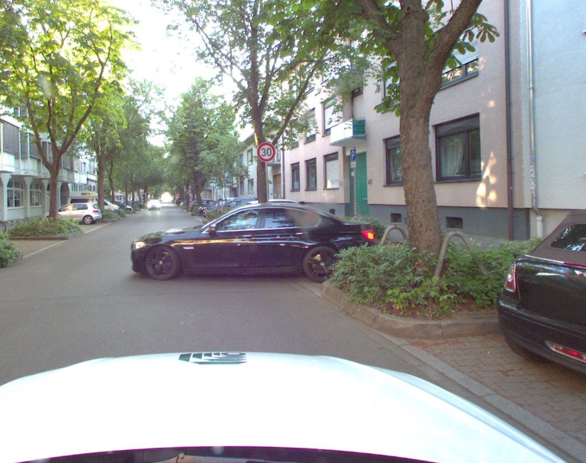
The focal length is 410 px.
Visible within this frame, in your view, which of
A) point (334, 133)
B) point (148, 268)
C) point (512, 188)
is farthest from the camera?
point (334, 133)

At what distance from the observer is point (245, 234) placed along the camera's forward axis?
761 centimetres

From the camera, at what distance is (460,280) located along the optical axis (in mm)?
5604

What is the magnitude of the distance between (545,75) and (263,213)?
7543 mm

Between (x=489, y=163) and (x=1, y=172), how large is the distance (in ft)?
82.2

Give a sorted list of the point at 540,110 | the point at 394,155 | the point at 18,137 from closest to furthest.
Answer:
the point at 540,110 → the point at 394,155 → the point at 18,137

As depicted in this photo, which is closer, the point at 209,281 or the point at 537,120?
the point at 209,281

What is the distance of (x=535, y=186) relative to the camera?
37.0ft

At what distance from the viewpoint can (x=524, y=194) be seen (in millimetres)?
11824

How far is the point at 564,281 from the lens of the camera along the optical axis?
374 centimetres

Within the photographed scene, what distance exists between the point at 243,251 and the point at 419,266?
323 cm

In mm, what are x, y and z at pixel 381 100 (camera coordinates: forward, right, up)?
(7668, 1486, 2320)

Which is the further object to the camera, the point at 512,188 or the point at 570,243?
the point at 512,188

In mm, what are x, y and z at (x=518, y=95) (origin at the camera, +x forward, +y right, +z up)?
(11697, 5519, 3497)

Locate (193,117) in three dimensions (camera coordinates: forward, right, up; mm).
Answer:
(34078, -8793, 9769)

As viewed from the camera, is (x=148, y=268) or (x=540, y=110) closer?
(x=148, y=268)

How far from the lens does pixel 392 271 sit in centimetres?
568

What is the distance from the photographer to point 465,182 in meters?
13.7

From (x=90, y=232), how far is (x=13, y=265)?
11.2 meters

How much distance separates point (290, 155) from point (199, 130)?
875cm

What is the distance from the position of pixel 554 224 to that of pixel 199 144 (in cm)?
3832

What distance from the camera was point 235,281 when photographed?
7.69 meters

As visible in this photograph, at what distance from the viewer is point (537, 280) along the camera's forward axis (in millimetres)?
3862
